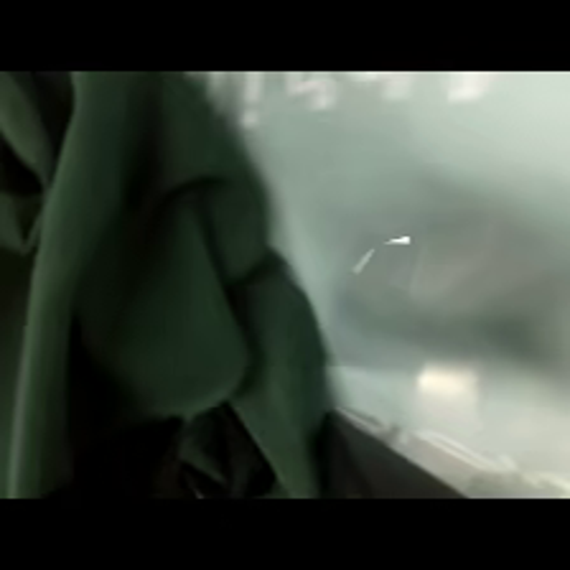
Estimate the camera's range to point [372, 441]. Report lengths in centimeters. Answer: 16.7 cm.
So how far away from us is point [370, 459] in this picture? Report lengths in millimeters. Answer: 154 mm.
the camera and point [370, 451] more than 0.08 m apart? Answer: Yes.
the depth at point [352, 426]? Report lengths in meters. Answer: 0.181 m.
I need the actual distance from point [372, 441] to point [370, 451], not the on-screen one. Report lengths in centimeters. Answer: 0.9 cm.
